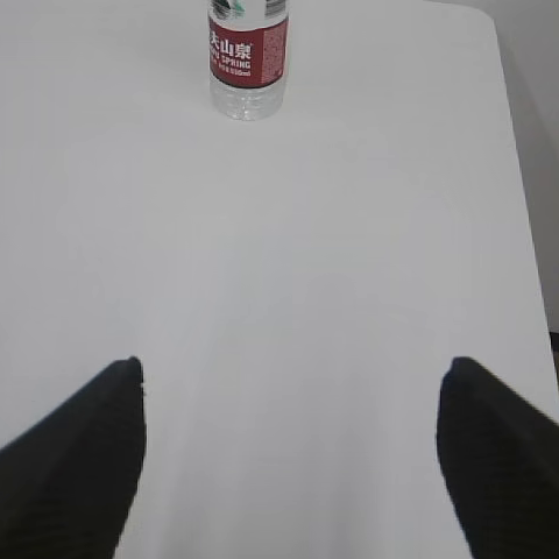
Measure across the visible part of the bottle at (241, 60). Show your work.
True span ≈ 6.2 cm
Endpoints: (209, 60), (285, 60)
Span in the image = 285 - 209 = 76 px
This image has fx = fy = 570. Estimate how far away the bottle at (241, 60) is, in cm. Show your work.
Depth = focal length · true span / span in the image = 570 · 6.2 / 76 = 46.5 cm
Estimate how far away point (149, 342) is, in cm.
35.2
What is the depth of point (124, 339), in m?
0.353
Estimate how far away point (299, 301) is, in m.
0.382
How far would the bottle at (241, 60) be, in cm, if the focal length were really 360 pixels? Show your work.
Depth = focal length · true span / span in the image = 360 · 6.2 / 76 = 29.4 cm
